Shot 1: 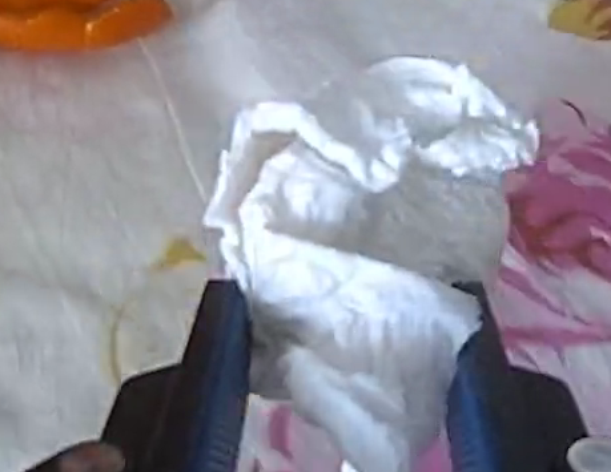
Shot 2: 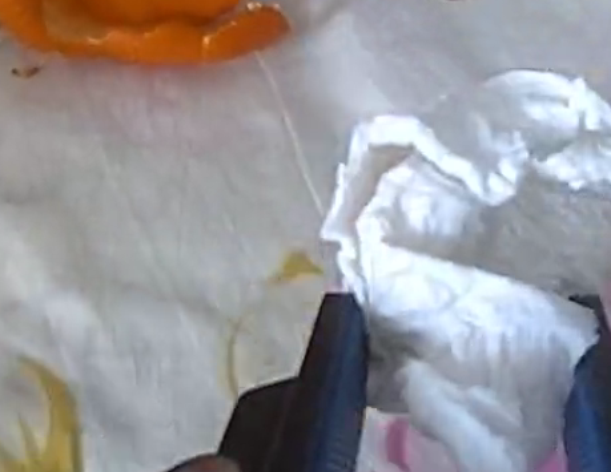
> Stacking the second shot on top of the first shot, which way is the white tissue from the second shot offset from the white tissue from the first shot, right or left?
right
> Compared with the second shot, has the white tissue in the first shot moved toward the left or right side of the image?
left
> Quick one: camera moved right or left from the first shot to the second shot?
left
